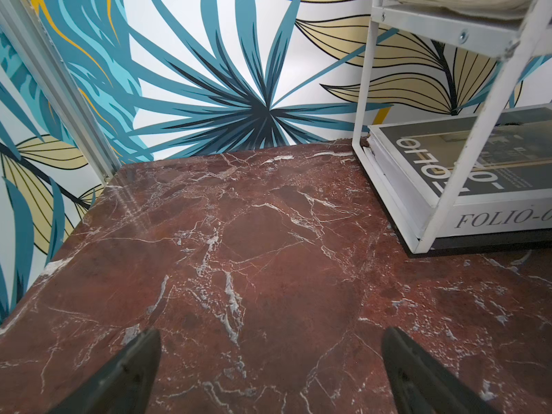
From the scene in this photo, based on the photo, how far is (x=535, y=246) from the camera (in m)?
0.23

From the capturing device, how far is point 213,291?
8.87 inches

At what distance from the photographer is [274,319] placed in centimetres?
20.2

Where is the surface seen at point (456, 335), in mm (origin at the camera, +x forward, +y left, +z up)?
(185, -141, -94)

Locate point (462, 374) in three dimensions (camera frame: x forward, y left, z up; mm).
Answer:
(167, -131, -110)

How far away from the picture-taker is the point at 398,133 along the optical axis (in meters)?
0.31

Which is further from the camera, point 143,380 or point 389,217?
point 389,217

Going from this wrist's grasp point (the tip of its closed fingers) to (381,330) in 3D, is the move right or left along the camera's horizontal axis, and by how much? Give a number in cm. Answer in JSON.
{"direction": "right", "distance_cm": 8.8}

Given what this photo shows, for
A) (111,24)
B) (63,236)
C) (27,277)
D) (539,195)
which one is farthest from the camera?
(63,236)

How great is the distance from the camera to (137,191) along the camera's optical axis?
1.155 ft

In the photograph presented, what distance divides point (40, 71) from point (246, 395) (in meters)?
0.47

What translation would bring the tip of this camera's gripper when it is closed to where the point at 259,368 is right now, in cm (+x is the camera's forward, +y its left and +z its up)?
(8.1, 1.0, -6.5)

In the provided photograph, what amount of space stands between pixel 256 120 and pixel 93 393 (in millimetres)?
408

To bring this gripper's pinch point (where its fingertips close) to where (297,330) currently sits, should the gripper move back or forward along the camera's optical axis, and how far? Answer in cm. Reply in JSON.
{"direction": "forward", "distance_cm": 9.9}

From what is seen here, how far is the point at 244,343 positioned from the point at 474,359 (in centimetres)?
17.1

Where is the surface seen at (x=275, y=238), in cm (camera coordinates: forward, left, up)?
(26.6, 0.1, -3.4)

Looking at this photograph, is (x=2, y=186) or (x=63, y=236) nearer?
(x=2, y=186)

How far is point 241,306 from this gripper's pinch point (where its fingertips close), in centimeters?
12.5

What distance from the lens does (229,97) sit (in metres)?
0.39

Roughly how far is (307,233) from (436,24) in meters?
0.20

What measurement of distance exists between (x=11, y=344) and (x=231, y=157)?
1.061 feet

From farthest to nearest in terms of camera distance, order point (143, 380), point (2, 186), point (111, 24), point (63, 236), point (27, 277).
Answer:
point (63, 236)
point (111, 24)
point (27, 277)
point (2, 186)
point (143, 380)

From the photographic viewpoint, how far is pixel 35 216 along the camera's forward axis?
0.31m

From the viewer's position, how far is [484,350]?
17.7cm

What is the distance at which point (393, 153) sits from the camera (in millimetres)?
281

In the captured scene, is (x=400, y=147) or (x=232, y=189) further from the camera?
(x=232, y=189)

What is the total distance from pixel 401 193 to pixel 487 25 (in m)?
0.15
